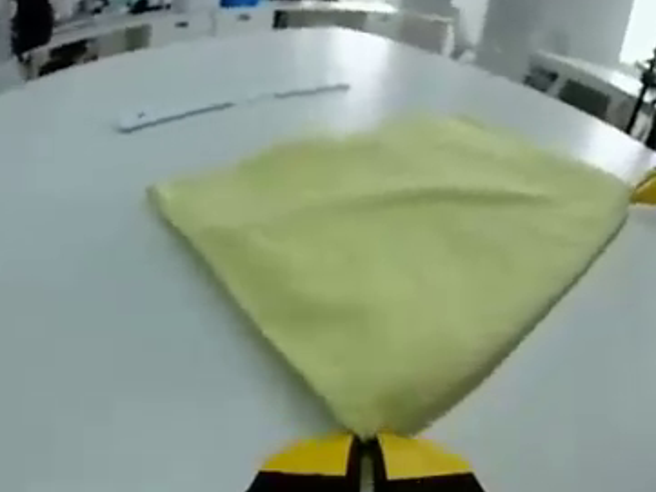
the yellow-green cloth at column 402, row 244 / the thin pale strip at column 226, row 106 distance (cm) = 28.9
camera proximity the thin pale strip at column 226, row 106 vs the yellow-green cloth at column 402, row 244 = yellow-green cloth
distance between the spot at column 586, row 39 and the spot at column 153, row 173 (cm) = 490.4
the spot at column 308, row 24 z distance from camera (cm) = 300.0
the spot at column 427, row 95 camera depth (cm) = 49.1
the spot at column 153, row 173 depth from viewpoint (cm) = 27.0
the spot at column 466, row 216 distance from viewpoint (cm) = 23.5
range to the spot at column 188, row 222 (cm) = 21.5
